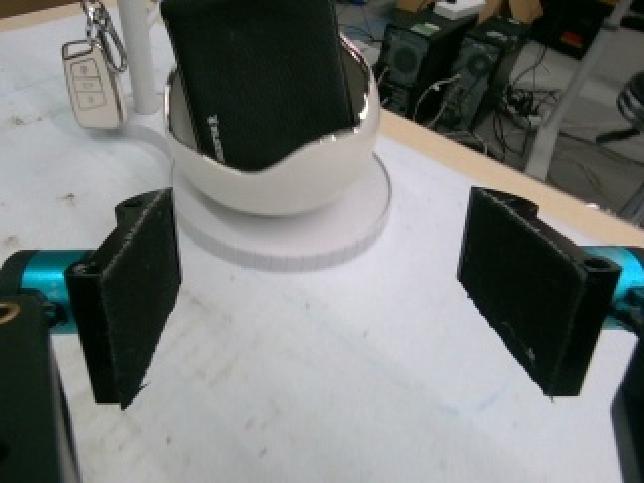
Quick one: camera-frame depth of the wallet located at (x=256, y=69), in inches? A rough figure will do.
10 in
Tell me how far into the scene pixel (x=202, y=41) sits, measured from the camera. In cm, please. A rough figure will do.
24 cm
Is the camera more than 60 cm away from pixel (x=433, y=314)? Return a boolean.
false
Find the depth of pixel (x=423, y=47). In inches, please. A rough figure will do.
56 in
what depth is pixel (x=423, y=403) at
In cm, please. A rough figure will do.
23 cm
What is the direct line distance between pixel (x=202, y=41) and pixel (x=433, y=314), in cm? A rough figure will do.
21 cm
